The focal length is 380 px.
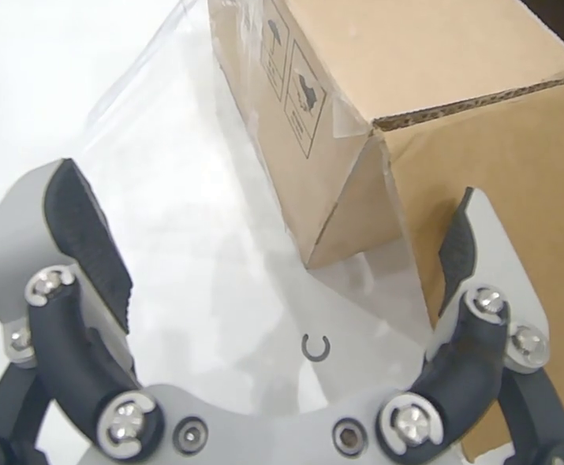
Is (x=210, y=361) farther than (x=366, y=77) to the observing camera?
Yes

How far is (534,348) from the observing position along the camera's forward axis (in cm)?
8.6

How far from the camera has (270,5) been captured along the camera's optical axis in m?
0.164

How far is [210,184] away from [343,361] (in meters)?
0.155

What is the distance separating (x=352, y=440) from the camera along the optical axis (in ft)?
0.207

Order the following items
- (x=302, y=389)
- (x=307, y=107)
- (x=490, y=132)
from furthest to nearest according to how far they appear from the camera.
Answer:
(x=302, y=389)
(x=307, y=107)
(x=490, y=132)

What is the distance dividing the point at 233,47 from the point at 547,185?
0.218m

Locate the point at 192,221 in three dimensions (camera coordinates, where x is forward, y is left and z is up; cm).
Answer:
(27.8, 6.6, 0.8)

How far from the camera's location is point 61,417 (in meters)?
0.226

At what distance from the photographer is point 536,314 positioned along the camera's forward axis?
9.1 centimetres

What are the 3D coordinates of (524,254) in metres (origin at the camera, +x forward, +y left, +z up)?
(0.144, -0.090, -0.008)

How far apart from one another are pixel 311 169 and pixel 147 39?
0.866ft

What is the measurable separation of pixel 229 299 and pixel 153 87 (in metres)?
0.200

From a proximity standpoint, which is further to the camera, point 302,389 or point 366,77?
point 302,389

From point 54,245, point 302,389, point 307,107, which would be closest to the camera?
point 54,245

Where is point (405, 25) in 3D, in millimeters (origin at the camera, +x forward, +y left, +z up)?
(146, -52, 86)

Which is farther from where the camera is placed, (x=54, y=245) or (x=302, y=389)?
(x=302, y=389)

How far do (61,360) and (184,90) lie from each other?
11.67 inches

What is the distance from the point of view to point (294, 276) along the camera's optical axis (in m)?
0.269

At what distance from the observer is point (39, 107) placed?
0.301 metres

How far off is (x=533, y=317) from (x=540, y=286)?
7.2cm

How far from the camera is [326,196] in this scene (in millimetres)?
179

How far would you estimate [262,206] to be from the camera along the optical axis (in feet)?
0.939
